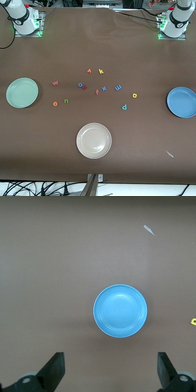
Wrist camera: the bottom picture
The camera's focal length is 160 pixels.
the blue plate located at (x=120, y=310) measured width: 8 inches
